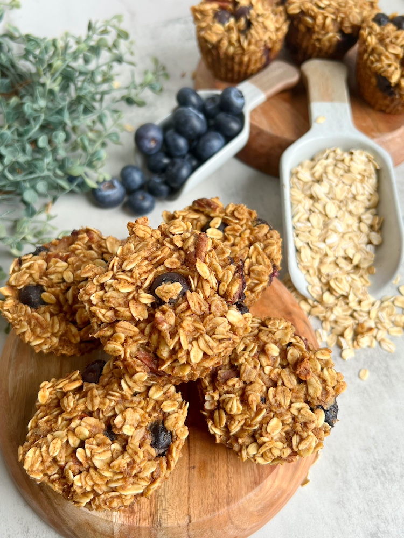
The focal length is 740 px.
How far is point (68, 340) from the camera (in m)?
0.34
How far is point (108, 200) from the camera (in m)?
0.43
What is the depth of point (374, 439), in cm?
38.6
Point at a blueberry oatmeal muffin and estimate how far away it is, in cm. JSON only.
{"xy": [168, 301], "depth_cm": 30.4}
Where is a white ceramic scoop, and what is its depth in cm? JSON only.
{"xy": [252, 98], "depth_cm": 43.6}
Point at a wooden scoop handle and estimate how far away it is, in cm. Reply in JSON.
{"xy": [269, 83], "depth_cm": 44.2}
